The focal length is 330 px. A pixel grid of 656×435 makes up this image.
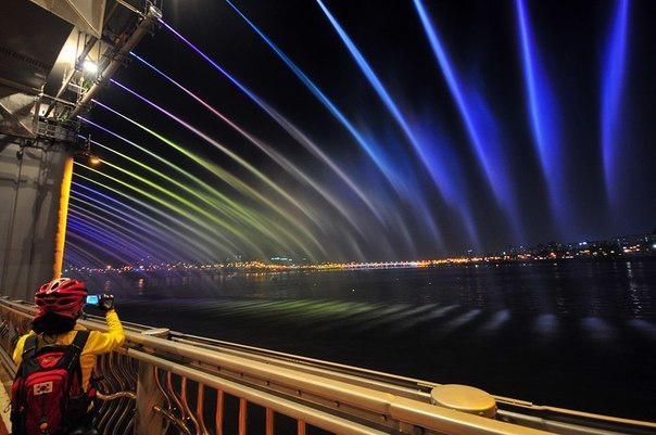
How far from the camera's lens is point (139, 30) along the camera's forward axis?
11320 mm

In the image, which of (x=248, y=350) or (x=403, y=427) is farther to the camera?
(x=248, y=350)

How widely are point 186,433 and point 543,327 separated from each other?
37.5 metres

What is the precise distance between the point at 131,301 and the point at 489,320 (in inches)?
2502

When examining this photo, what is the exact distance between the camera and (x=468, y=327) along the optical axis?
32500 millimetres

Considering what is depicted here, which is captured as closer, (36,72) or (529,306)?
(36,72)

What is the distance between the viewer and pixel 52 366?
8.43ft

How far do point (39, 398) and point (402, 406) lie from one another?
9.02ft

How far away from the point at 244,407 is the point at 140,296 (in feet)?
282

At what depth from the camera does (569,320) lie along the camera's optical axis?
1371 inches

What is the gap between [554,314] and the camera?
3872 cm

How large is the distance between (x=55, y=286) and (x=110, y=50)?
13.3 m

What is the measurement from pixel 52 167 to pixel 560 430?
22.5 meters

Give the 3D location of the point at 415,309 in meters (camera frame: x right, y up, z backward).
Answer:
(11.64, -12.29, -44.41)

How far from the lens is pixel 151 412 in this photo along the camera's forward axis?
10.1ft

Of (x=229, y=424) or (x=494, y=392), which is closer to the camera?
(x=229, y=424)

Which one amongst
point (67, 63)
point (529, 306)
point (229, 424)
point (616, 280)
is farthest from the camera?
point (616, 280)

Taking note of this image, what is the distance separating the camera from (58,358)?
261 centimetres

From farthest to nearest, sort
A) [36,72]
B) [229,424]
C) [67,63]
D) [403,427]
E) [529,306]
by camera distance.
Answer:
[529,306] → [67,63] → [229,424] → [36,72] → [403,427]

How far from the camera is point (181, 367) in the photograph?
8.76 ft

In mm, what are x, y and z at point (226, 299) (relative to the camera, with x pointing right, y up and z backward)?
(-18955, -15408, -62281)

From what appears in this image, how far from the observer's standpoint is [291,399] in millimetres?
2143

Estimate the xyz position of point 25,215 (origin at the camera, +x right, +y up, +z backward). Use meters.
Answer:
(-14.86, 0.11, -16.39)
